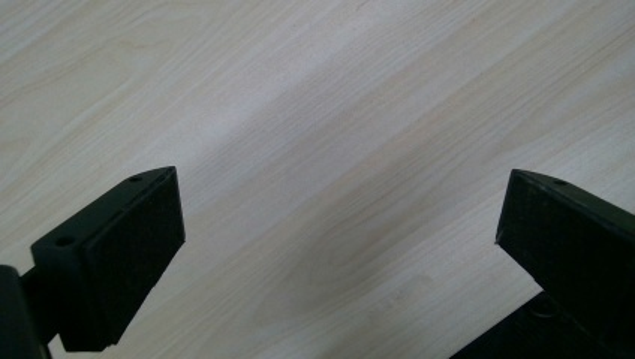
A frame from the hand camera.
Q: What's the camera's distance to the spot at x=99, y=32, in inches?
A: 8.0 inches
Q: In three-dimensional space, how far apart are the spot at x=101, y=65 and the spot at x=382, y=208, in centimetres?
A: 19.2 centimetres
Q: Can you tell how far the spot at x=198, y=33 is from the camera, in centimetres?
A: 19.7 centimetres
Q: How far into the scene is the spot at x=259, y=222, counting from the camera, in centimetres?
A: 18.2 centimetres
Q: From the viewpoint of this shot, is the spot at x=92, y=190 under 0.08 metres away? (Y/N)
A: N
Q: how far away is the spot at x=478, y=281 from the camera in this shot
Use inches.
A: 6.7 inches
